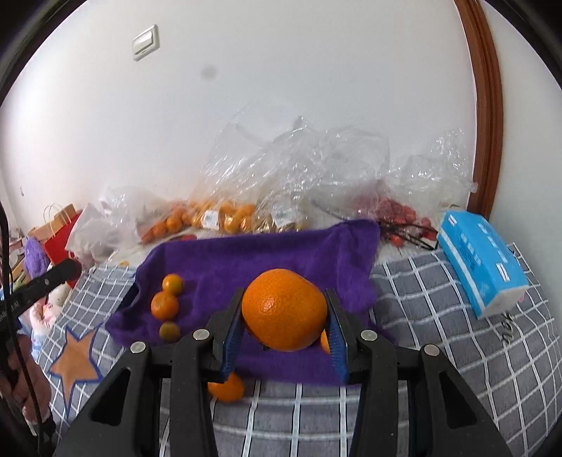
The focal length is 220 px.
Does the big orange @ (285, 309) lie farther from the camera than the purple towel @ (246, 260), or closer to it? Closer
Would the gripper, opening to 20 mm, be wide enough for the big orange @ (285, 309)? Reply YES or NO. NO
